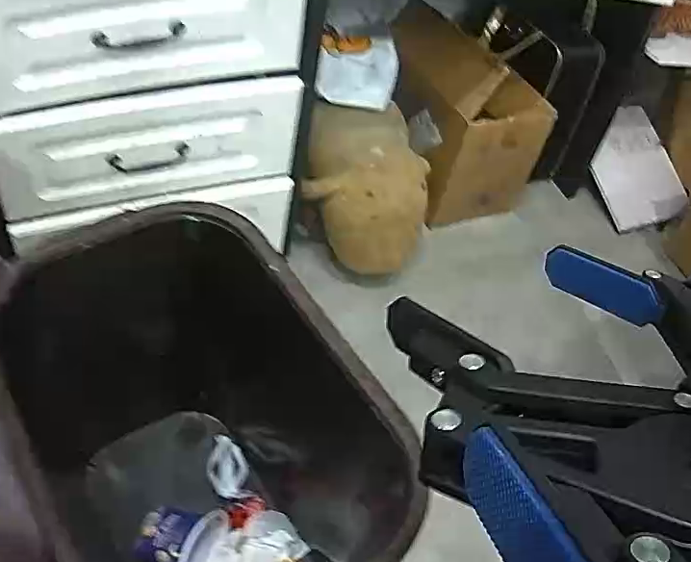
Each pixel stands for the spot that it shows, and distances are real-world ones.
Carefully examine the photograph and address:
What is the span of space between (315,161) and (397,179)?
14.5 centimetres

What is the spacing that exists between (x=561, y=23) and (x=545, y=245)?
49.2cm

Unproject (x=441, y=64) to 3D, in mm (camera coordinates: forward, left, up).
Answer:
(1078, -196, 408)

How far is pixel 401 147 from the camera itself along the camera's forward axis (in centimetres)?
104.1

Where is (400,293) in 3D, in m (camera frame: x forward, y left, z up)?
(1.119, -0.105, -0.023)

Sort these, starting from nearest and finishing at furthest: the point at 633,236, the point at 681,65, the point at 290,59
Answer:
the point at 290,59 < the point at 681,65 < the point at 633,236

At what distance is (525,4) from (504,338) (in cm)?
71.6

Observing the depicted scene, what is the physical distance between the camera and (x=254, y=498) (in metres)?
0.569

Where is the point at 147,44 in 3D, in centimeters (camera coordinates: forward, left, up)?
(64.3, 23.0, 28.6)

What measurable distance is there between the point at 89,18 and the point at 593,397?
656 mm

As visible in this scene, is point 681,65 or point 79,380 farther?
point 681,65

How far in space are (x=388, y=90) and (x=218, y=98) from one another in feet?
1.327

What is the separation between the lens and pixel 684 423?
0.125 meters

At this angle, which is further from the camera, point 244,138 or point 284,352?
point 244,138

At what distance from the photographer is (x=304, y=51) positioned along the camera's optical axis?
2.482 feet

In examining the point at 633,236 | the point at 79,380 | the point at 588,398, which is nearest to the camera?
the point at 588,398

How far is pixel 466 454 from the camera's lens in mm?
119

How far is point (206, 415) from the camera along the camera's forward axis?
63.0 cm

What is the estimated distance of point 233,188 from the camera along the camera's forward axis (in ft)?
2.847

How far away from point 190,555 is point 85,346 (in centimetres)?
22.8

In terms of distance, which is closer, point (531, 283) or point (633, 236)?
point (531, 283)

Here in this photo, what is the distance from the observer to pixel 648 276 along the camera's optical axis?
0.214m

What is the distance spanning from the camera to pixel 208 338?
0.522 meters
